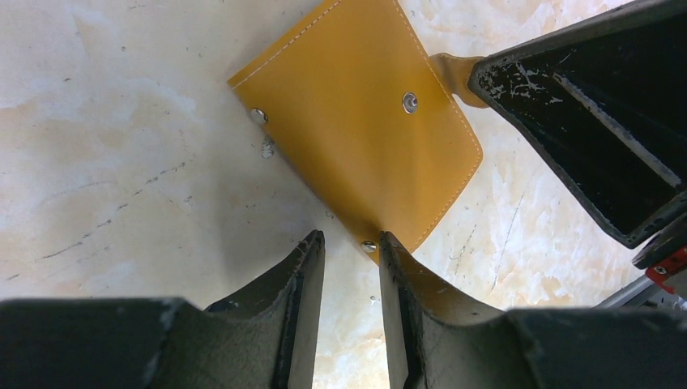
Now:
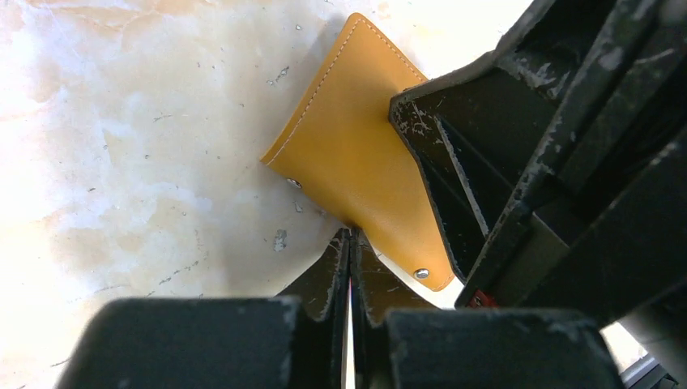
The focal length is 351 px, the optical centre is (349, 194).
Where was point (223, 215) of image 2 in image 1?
[208, 117]
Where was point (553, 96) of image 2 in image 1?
moved
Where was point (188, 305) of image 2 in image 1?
on the gripper
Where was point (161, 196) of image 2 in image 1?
[142, 92]
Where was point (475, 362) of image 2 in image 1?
on the gripper
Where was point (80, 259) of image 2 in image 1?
[62, 152]
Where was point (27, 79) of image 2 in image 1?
out of view
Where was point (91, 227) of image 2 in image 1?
[71, 119]
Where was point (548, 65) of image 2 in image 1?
moved
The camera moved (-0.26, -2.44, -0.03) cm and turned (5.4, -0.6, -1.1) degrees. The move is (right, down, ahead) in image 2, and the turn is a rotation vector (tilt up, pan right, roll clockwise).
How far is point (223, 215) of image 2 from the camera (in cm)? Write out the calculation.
Same point in image 1: (208, 117)
Lens distortion: small
With the camera's turn undone = (208, 117) rotated by (-5.4, 0.6, 1.1) degrees = (216, 149)
Disparity in y = 149 − 215 = -66 px
Pixels from centre = 149 − 194 = -45 px
Depth = (focal length × move down − pixels from centre × move ahead) / disparity = (351 × (-2.44) − (-45) × (-0.03)) / (-66) = (-856.44 − 1.35) / (-66) = -857.79 / (-66) = 13.0 cm
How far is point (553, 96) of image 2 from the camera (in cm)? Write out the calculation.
Same point in image 1: it moved, so can't triangulate
Depth ≈ 6.2 cm
